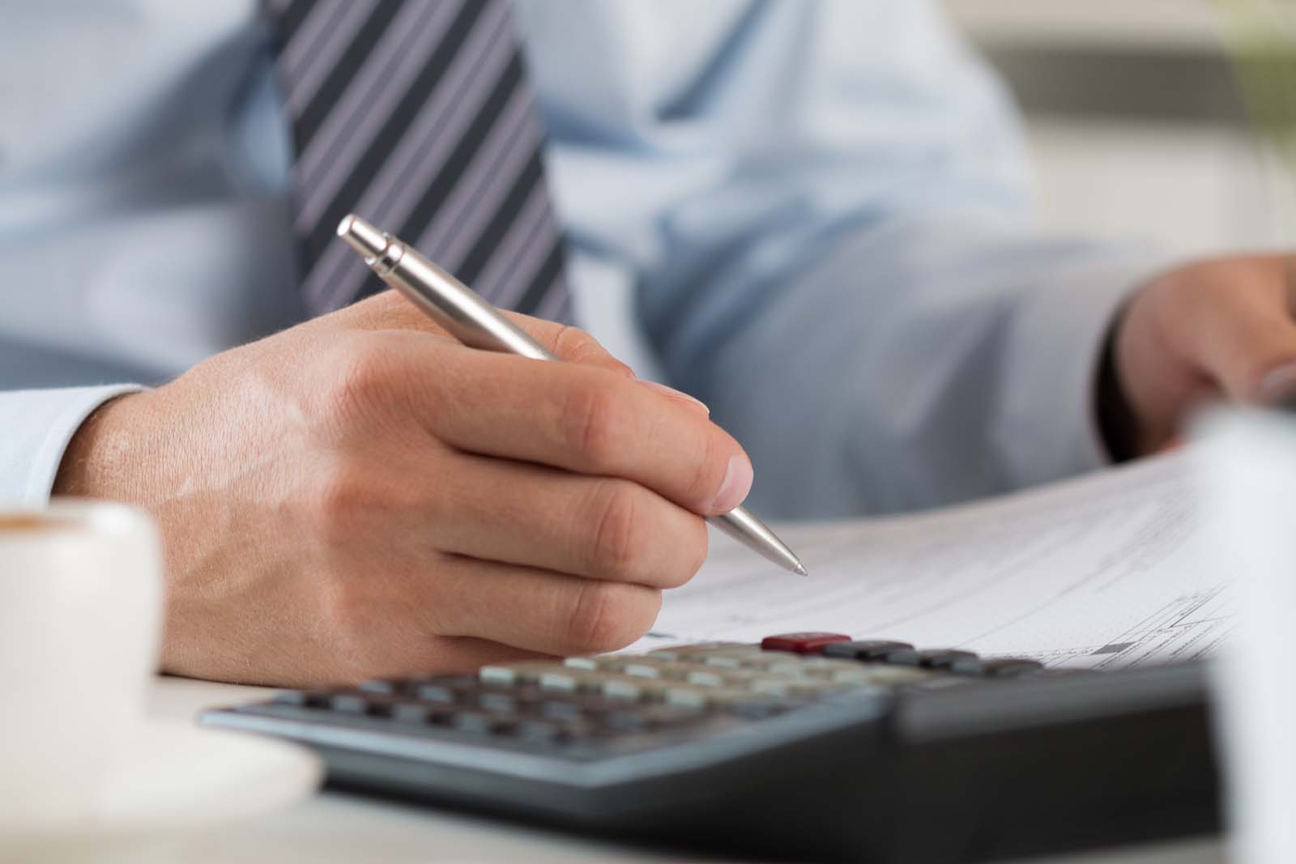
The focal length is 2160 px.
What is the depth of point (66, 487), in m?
0.541
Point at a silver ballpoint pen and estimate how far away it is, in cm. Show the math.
Pixel: (505, 338)
Edges: (341, 222), (803, 572)
Span in the image = √((803 - 341)² + (572 - 222)²) = 580 px
Real span ≈ 12.8 cm
Distance = focal length · real span / span in the image = 2160 · 12.8 / 580 = 47.7 cm
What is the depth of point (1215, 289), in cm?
71.6
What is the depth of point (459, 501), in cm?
46.5
